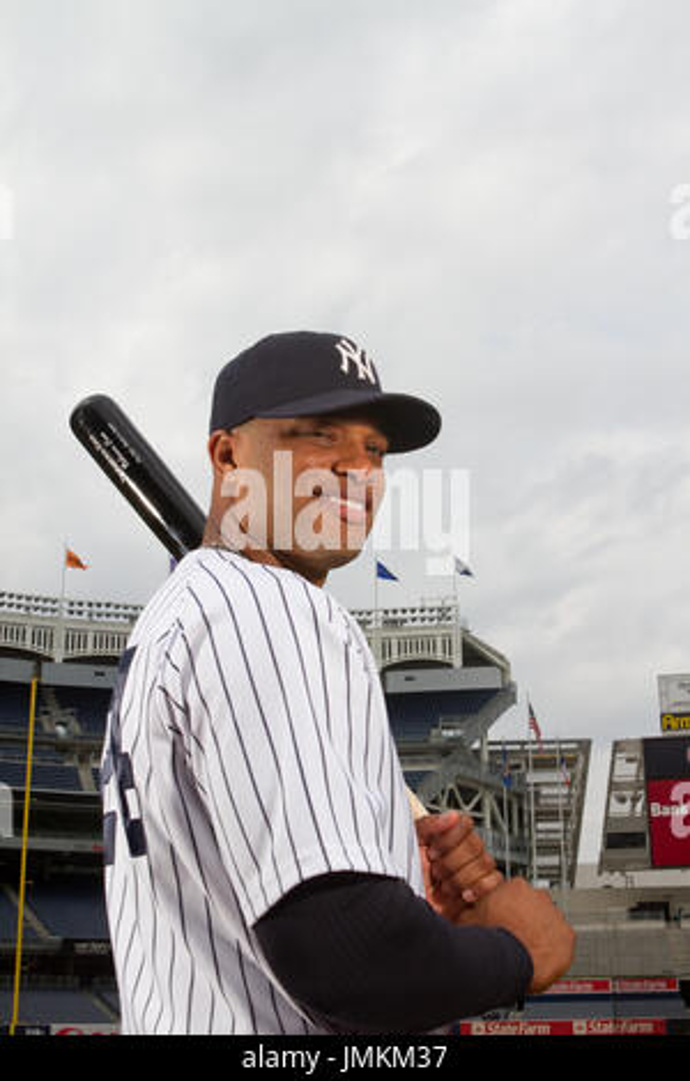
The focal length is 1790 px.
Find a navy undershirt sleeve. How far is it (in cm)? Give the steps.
Location: (385, 957)
Edges: (256, 932), (527, 985)
Apparent size = √((527 - 256)² + (985 - 932)²) = 276 px
Physical size ≈ 25.5 cm
Depth = focal length · physical size / apparent size = 1790 · 25.5 / 276 = 165.4 cm
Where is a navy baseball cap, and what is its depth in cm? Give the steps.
Location: (316, 387)
Edges: (221, 369), (438, 412)
Apparent size = √((438 - 221)² + (412 - 369)²) = 221 px
Physical size ≈ 24.7 cm
Depth = focal length · physical size / apparent size = 1790 · 24.7 / 221 = 200.1 cm
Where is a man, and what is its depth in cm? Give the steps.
Location: (290, 753)
Edges: (256, 346), (318, 1029)
Apparent size = √((318 - 256)² + (1029 - 346)²) = 686 px
Physical size ≈ 67.0 cm
Depth = focal length · physical size / apparent size = 1790 · 67.0 / 686 = 174.8 cm
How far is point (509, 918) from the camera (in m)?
1.865
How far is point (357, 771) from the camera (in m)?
1.726
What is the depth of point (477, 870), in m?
1.943
